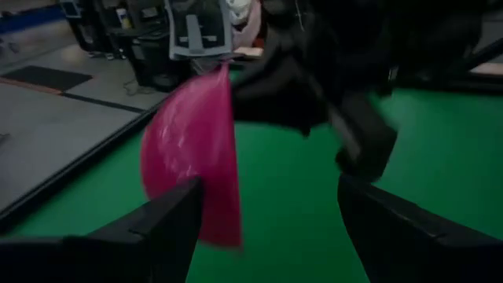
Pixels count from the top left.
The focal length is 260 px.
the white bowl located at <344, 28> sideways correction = not in frame
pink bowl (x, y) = <196, 157>
